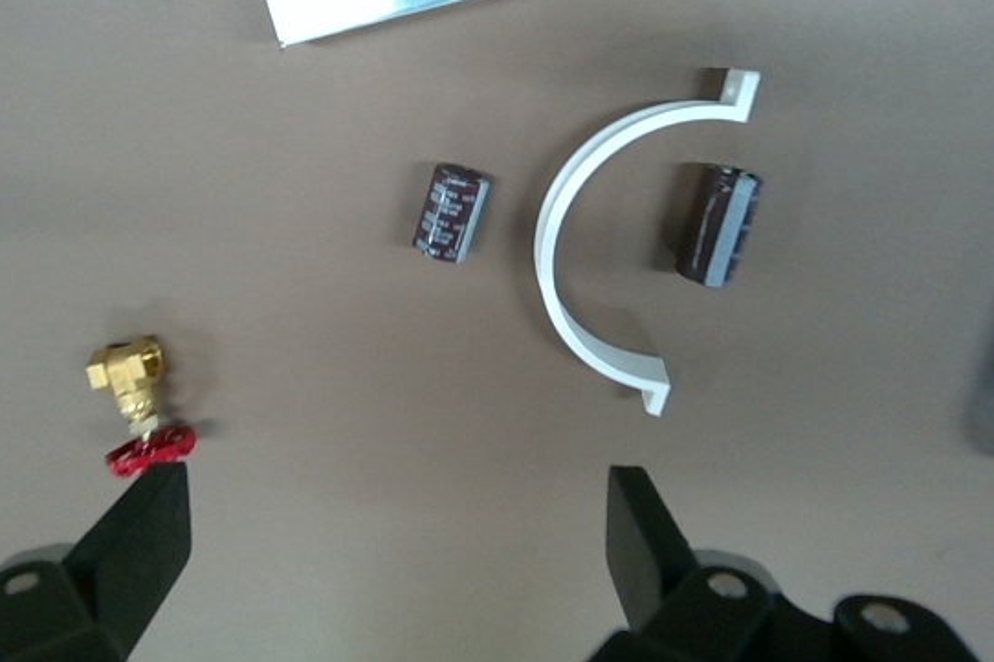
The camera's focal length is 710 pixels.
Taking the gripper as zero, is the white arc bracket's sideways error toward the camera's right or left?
Right
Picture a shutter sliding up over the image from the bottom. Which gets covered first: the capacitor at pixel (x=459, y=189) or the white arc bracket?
The white arc bracket
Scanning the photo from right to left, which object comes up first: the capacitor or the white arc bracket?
The white arc bracket
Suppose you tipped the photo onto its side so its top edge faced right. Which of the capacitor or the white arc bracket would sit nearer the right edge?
The capacitor
